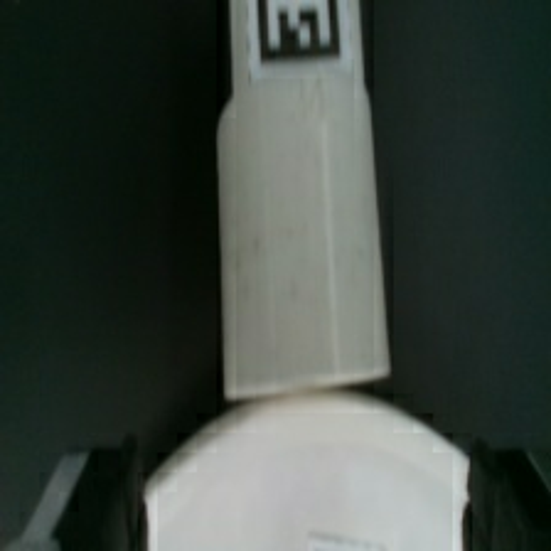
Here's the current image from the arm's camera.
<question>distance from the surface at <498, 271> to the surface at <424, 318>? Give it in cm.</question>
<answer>About 2.9 cm</answer>
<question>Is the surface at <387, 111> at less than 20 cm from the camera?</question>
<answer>Yes</answer>
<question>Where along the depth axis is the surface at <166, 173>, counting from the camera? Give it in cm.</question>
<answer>About 12.7 cm</answer>
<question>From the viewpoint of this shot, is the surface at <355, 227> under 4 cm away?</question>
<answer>No</answer>
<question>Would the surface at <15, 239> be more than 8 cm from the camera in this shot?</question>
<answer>Yes</answer>
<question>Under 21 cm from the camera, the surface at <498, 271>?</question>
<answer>Yes</answer>
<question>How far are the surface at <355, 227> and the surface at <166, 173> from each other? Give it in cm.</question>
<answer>About 6.6 cm</answer>
